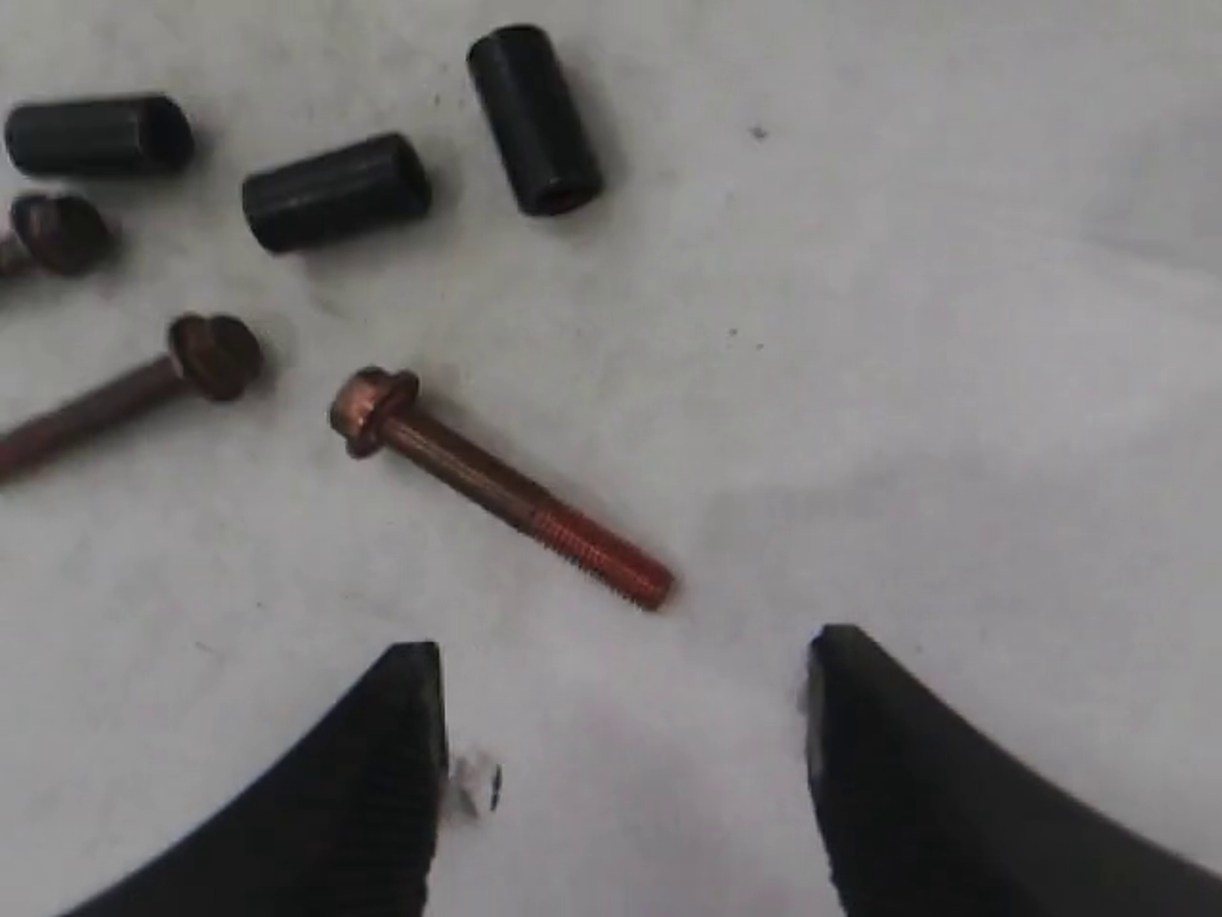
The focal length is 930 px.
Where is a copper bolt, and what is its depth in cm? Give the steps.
Location: (375, 411)
Opposite edges: (338, 392), (632, 544)
Size in pixels = √((632 − 338)² + (544 − 392)²) = 331 px
True size ≈ 6.3 cm
Distance = focal length × true size ÷ size in pixels = 930 × 6.3 ÷ 331 = 17.7 cm
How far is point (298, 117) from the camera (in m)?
0.19
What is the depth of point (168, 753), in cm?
19.2
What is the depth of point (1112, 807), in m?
0.16
